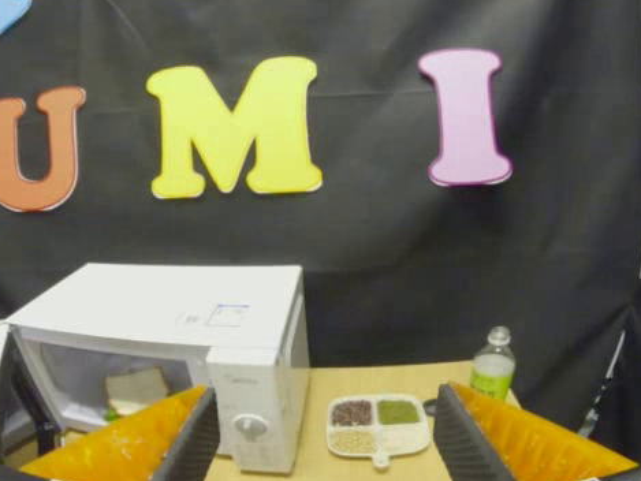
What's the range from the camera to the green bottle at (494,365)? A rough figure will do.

Its depth is about 56 cm.

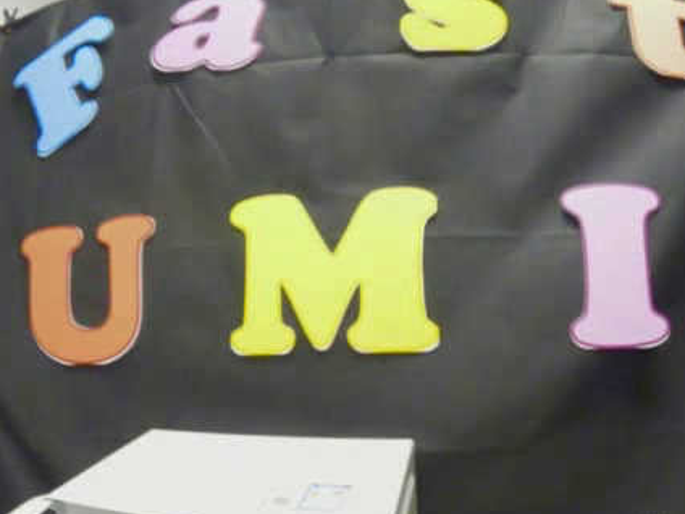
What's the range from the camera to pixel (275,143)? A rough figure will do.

Its depth is about 92 cm.

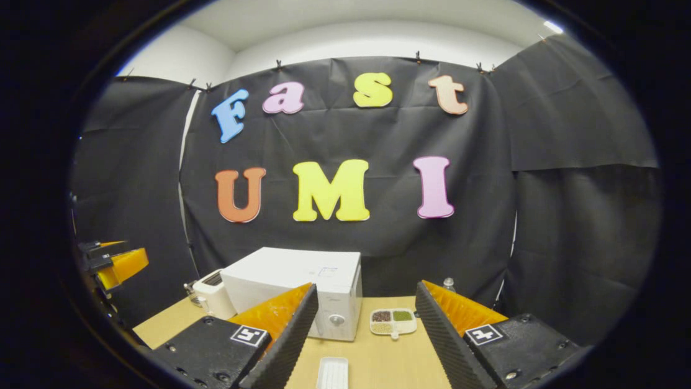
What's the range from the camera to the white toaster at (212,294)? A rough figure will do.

Its depth is about 42 cm.

